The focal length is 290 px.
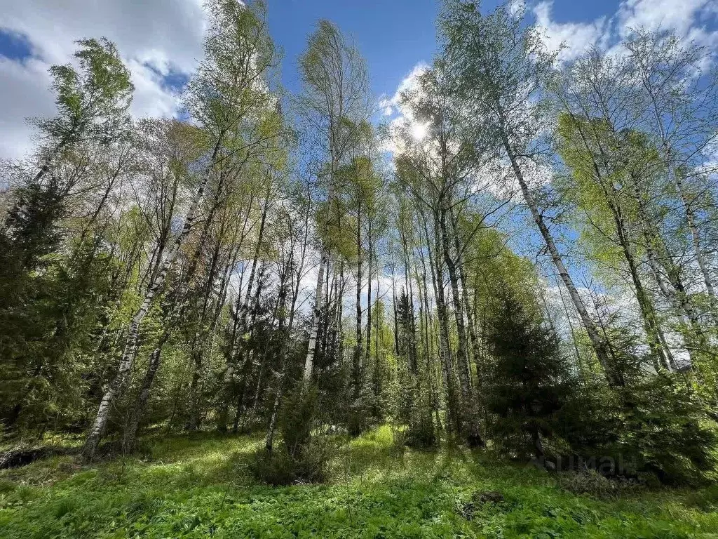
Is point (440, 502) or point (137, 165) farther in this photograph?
point (137, 165)

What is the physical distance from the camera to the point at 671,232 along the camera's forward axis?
7.36m

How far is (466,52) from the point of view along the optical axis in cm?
988

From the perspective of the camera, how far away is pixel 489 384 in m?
7.93

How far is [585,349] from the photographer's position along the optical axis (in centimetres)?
910

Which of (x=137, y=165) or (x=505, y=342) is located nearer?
(x=505, y=342)

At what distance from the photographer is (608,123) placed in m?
9.71

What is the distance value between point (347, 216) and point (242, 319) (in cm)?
774

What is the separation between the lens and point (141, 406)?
31.2 ft

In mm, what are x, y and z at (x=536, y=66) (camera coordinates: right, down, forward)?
(5549, -6337, 8945)

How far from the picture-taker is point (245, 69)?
10.2 m

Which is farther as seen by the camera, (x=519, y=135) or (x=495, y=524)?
(x=519, y=135)

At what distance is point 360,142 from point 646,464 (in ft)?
43.1

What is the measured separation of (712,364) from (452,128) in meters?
9.17

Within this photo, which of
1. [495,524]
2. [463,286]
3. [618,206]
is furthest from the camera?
[463,286]

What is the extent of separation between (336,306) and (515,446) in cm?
1018

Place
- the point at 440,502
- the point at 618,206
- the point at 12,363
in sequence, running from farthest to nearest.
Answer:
the point at 618,206 → the point at 12,363 → the point at 440,502

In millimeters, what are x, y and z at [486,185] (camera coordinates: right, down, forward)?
(4326, -2833, 9688)

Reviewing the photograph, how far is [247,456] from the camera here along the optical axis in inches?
319

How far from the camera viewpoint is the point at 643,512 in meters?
4.19

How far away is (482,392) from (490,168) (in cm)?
705

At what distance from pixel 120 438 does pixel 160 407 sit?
3.81 metres

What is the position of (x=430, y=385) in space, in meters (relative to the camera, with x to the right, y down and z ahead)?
(3.06, 4.94, 12.20)
